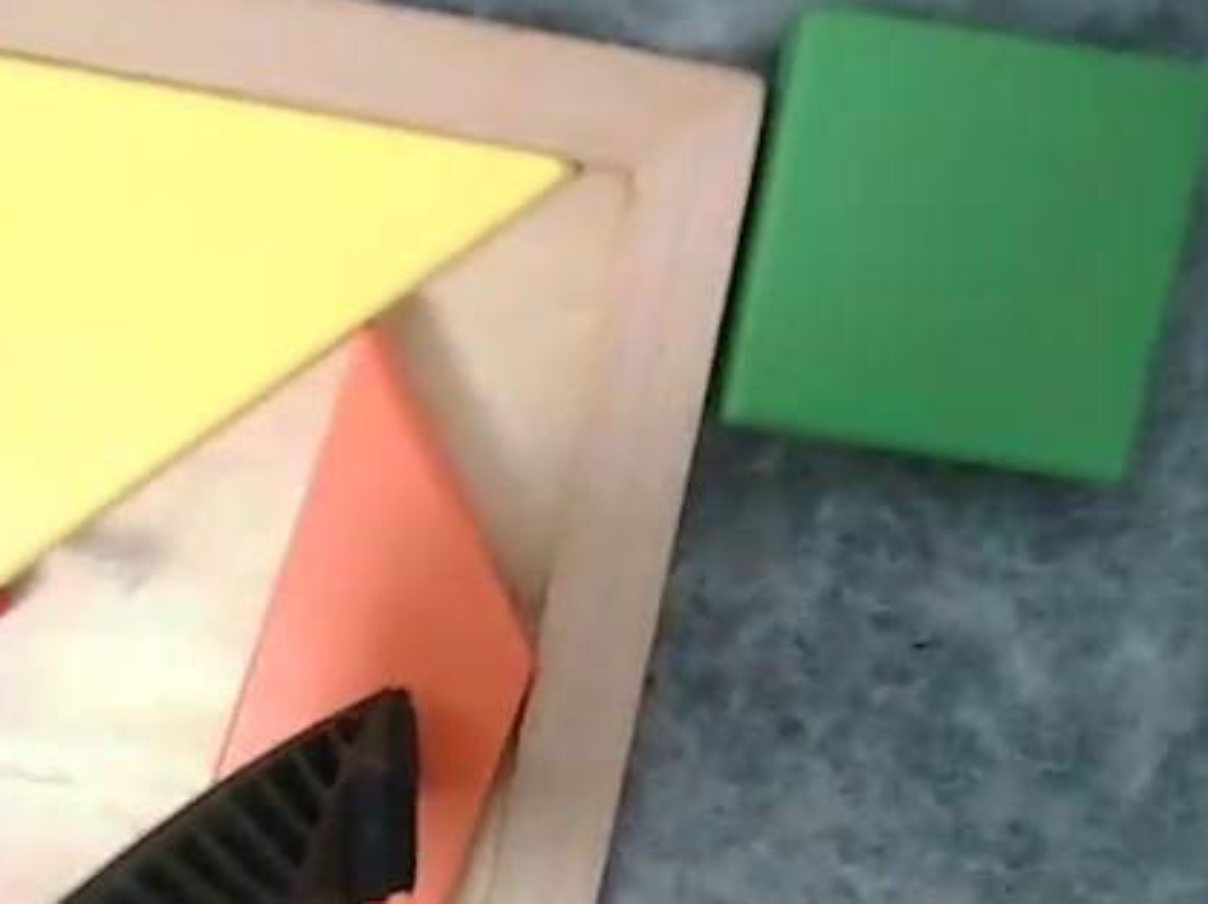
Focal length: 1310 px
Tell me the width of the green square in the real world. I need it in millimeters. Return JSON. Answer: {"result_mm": 36}
